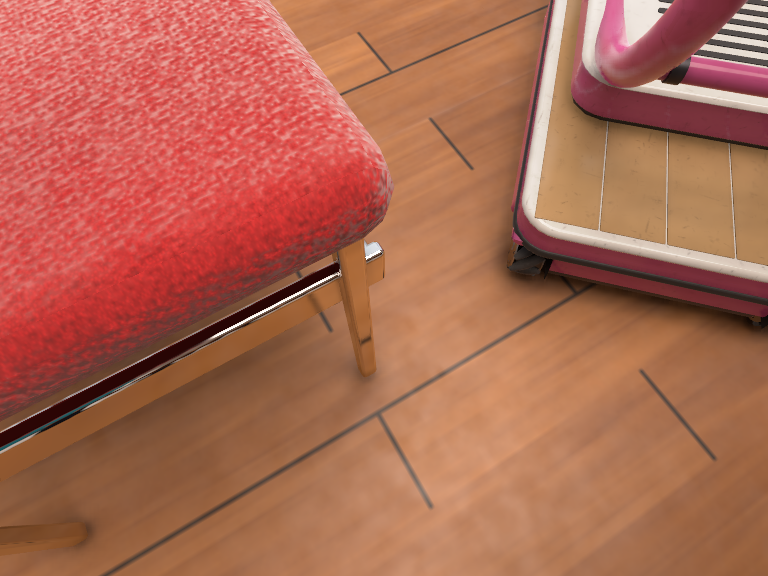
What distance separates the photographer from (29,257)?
26.3cm

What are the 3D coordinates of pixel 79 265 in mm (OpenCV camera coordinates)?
(-170, -13, 260)

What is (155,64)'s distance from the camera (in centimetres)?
32.6

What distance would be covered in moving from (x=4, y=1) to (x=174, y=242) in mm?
271

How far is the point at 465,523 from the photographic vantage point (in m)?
0.677

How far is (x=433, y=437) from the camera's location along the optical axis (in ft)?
2.387

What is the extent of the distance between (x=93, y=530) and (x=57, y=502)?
74 mm

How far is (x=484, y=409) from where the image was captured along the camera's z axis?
745mm

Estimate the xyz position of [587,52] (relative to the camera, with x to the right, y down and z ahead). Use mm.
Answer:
(306, -354, 701)

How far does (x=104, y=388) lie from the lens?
0.402m

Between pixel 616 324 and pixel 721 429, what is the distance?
216 mm

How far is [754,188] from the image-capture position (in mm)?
687

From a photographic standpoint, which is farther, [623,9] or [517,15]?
[517,15]

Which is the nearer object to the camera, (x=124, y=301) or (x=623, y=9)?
(x=124, y=301)

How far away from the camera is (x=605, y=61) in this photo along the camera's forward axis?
2.026ft

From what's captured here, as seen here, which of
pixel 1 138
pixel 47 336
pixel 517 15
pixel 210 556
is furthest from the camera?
pixel 517 15

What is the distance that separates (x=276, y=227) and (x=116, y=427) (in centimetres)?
63.4

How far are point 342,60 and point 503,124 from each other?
0.403 metres

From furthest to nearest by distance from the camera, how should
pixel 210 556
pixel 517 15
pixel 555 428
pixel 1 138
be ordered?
pixel 517 15, pixel 555 428, pixel 210 556, pixel 1 138

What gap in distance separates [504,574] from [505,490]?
10.8cm

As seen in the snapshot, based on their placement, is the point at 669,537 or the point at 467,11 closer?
the point at 669,537

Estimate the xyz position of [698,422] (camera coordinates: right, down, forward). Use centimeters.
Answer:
(49.4, 21.1, 73.3)

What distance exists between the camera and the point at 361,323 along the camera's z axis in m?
0.543
